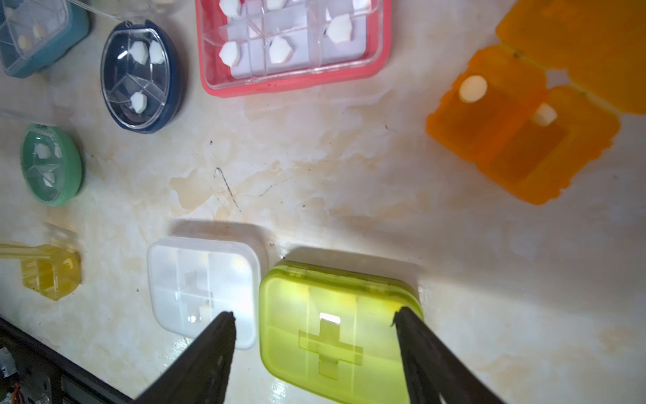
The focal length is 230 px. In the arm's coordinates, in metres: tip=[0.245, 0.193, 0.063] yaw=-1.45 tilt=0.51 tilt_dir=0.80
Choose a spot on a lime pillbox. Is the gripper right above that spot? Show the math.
Lime pillbox: at (336, 325)
Spot straight below the gripper: (339, 284)
Offset right in the picture ≈ -0.001 m
Offset up in the picture ≈ -0.022 m
Picture right, in the arm's axes = (cos(yaw), sin(yaw)) = (cos(-1.45), sin(-1.45)) = (0.121, -0.993)
Picture up, in the arm's axes = (-sin(yaw), cos(yaw)) = (0.993, 0.121)
Move = offset right · picture right + offset up · picture up = -0.001 · (0.121, -0.993) + (-0.022) · (0.993, 0.121) = (-0.022, -0.002) m
New position = tip + move = (0.245, 0.193) + (-0.022, -0.002) = (0.223, 0.191) m
Distance to move = √((-0.022)² + (-0.002)²) = 0.022 m
Lined up (within 0.02 m)? 0.022 ≥ 0.02, so no
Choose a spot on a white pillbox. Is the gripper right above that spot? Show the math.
White pillbox: at (202, 283)
Spot straight below the gripper: (339, 284)
Offset right in the picture ≈ -0.098 m
Offset up in the picture ≈ -0.012 m
Picture right, in the arm's axes = (cos(yaw), sin(yaw)) = (cos(-1.45), sin(-1.45)) = (0.121, -0.993)
Picture up, in the arm's axes = (-sin(yaw), cos(yaw)) = (0.993, 0.121)
Move = offset right · picture right + offset up · picture up = -0.098 · (0.121, -0.993) + (-0.012) · (0.993, 0.121) = (-0.024, 0.096) m
New position = tip + move = (0.245, 0.193) + (-0.024, 0.096) = (0.221, 0.289) m
Distance to move = √((-0.024)² + 0.096²) = 0.099 m
Lined up (within 0.02 m)? 0.099 ≥ 0.02, so no
